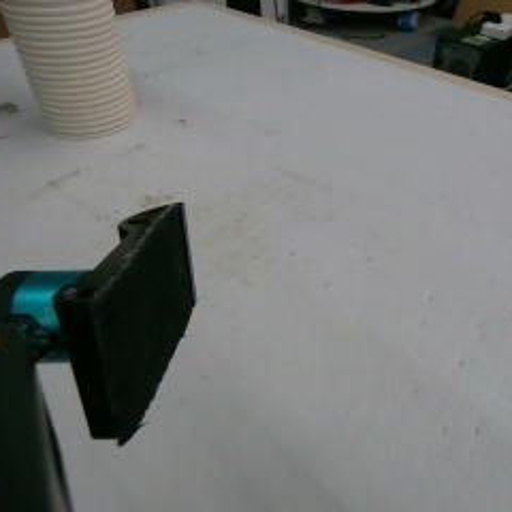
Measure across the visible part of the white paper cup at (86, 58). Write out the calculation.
True span ≈ 6.8 cm
Edges: (27, 73), (120, 51)
Span in pixels = √((120 - 27)² + (73 - 51)²) = 96 px
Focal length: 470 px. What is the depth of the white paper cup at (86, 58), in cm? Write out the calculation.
Distance from the camera = focal length × true span / span in pixels = 470 × 6.8 / 96 = 33.3 cm
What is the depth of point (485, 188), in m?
0.328
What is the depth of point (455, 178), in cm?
33.7
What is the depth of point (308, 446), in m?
0.184
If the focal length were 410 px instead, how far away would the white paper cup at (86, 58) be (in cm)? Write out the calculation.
Distance from the camera = focal length × true span / span in pixels = 410 × 6.8 / 96 = 29.0 cm
